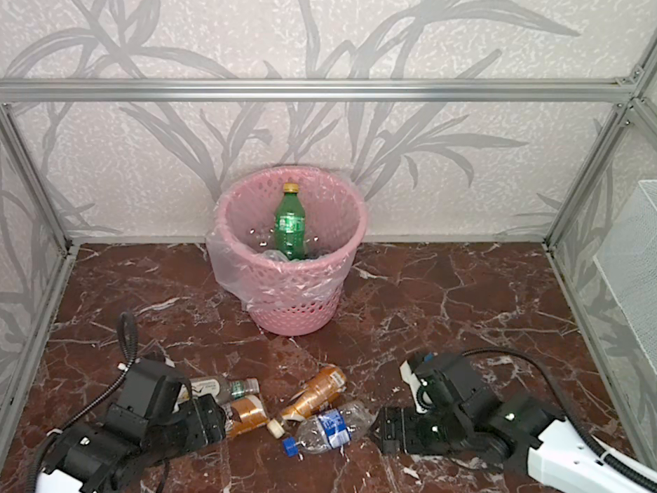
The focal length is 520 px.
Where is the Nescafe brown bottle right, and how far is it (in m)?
(322, 391), 0.930 m
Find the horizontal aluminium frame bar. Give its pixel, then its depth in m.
(579, 90), 0.961 m
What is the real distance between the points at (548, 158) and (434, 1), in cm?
45.5
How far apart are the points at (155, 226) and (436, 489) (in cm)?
84.9
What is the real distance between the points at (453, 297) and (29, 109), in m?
0.960
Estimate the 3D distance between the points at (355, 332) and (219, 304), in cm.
29.9
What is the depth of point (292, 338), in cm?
105.8
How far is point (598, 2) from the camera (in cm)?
87.7
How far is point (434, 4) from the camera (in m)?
0.881
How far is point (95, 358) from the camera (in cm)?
104.0
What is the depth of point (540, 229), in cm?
127.9
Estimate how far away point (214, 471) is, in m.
0.885
